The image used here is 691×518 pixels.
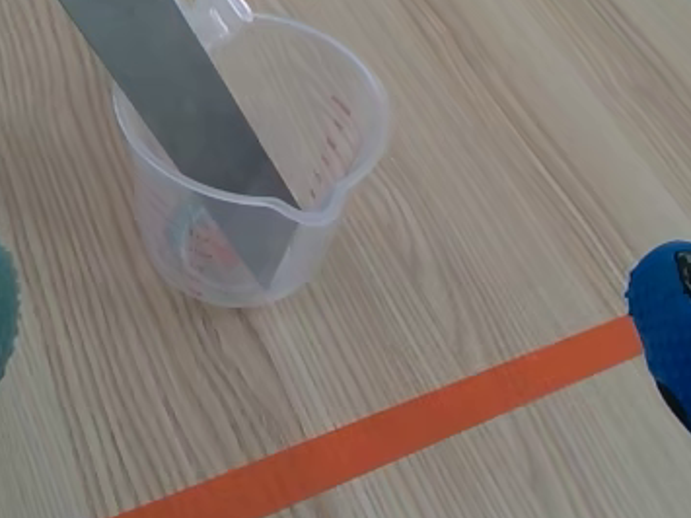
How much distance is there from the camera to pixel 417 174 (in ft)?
1.238

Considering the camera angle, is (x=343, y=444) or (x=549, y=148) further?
(x=549, y=148)

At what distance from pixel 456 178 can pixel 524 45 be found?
123 millimetres

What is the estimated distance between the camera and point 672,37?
490 millimetres

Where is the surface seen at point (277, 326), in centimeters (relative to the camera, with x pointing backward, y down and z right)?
(-31.7, 2.8, -2.8)

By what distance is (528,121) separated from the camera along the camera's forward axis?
1.363ft

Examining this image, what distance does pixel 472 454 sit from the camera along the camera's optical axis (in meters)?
0.304

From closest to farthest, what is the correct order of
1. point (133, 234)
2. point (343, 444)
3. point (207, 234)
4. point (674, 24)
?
1. point (207, 234)
2. point (343, 444)
3. point (133, 234)
4. point (674, 24)

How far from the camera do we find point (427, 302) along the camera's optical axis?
1.107 ft

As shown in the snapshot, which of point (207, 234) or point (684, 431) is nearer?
point (207, 234)

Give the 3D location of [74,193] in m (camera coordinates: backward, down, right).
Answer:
(-0.331, -0.028, -0.115)

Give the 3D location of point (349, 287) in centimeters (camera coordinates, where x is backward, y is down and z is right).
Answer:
(-33.4, 1.2, 0.2)

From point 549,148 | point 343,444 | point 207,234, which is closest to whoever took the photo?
point 207,234

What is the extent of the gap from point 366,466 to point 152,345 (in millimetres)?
95

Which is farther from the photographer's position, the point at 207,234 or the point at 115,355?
the point at 115,355

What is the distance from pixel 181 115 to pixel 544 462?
19.6 centimetres

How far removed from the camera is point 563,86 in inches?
17.24

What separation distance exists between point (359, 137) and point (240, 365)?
3.97 inches

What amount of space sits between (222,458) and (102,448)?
1.67 inches

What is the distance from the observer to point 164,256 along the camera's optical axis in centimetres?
28.9

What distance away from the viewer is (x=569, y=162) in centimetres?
40.5

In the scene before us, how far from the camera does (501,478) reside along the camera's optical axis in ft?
0.988

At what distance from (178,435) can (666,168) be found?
0.302 m
